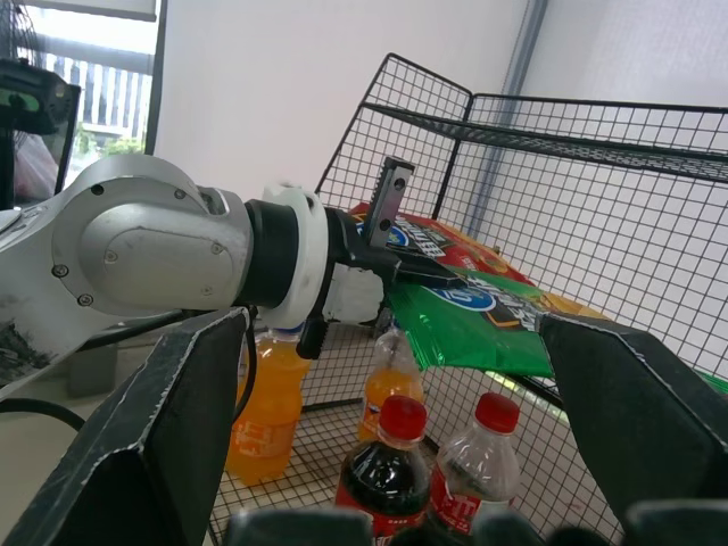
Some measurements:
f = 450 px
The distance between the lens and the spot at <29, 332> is 162mm.
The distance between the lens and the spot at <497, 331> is 218mm.
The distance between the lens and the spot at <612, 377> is 77mm.
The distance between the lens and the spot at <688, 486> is 61mm.
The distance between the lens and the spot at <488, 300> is 262mm.
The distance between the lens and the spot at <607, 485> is 79mm.
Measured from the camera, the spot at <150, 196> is 171mm away.
